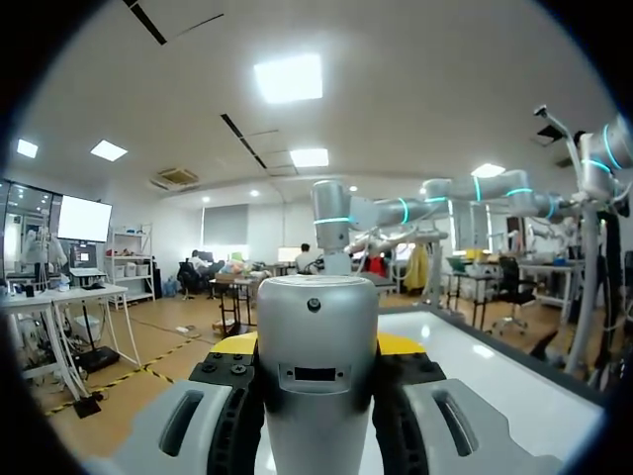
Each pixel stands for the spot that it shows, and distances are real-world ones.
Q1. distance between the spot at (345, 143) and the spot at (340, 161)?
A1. about 65 cm

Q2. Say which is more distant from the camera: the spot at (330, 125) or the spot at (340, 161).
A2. the spot at (340, 161)

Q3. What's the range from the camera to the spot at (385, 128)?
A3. about 242 cm

